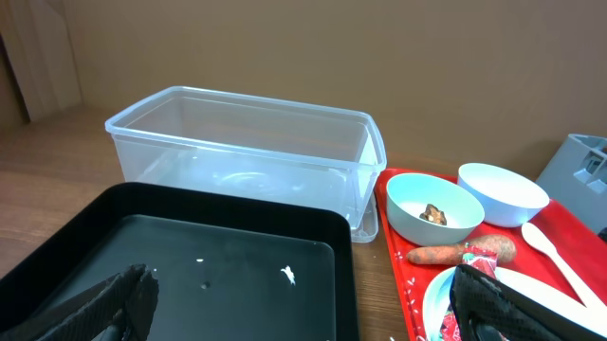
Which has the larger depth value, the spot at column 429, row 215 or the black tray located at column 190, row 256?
the spot at column 429, row 215

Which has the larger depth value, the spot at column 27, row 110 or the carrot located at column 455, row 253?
the spot at column 27, row 110

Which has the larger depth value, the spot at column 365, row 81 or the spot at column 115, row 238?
the spot at column 365, row 81

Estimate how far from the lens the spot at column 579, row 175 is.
48.3 cm

